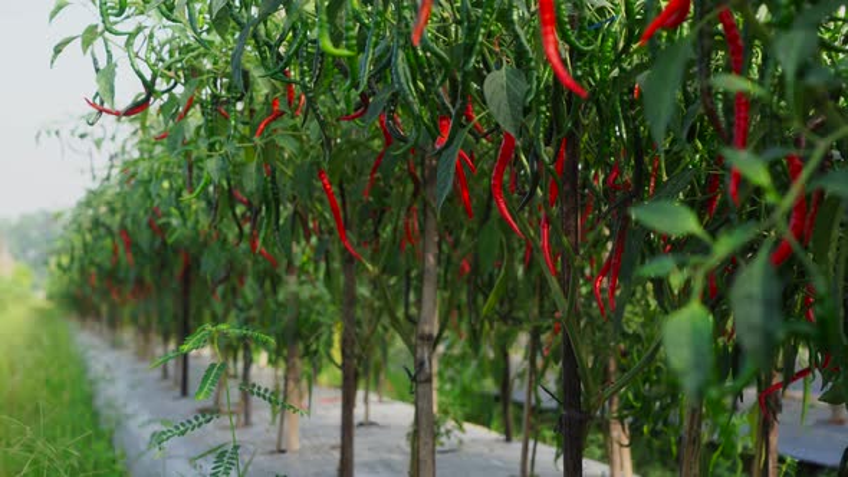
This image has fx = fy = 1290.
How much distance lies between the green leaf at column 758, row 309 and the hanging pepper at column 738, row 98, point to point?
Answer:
About 6.9 inches.
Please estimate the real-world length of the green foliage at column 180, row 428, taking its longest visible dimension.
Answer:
About 2.9 inches.
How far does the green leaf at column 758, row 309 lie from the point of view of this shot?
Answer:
About 24.8 inches.
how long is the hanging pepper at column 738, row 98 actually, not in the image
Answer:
About 4.7 inches.
